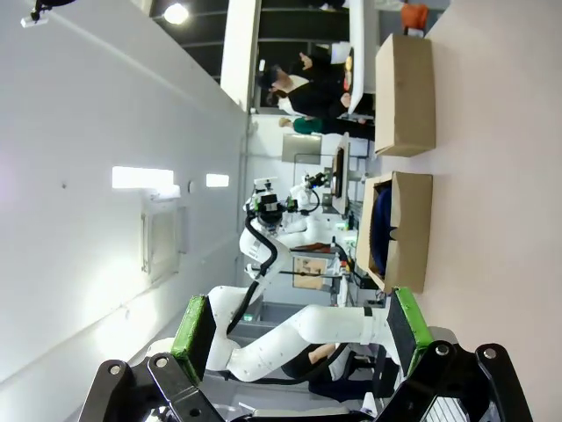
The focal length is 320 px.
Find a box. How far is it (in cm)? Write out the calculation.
Position in the image: (413, 189)
Edges: (388, 292), (399, 172)
Span in the image = sqrt((399 - 388)**2 + (292 - 172)**2) = 121 px
Physical span ~ 23.7 cm
Depth = focal length * physical span / span in the image = 320 * 23.7 / 121 = 62.7 cm
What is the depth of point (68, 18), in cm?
136.1
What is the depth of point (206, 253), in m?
4.078
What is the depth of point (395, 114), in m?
0.570
